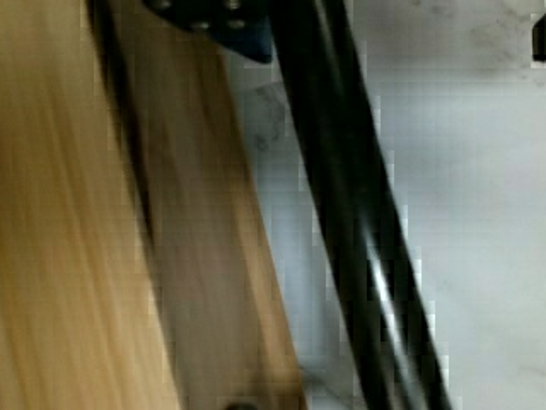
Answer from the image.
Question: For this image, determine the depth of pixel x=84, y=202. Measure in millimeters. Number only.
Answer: 101

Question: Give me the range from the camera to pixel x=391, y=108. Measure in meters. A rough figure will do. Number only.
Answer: 0.22

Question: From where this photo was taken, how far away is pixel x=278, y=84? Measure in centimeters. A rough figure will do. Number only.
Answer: 23

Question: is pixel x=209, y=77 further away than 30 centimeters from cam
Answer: Nope.

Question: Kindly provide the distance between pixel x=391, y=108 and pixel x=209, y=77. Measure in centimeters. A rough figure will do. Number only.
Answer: 8

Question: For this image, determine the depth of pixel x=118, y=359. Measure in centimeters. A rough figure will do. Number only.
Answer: 10

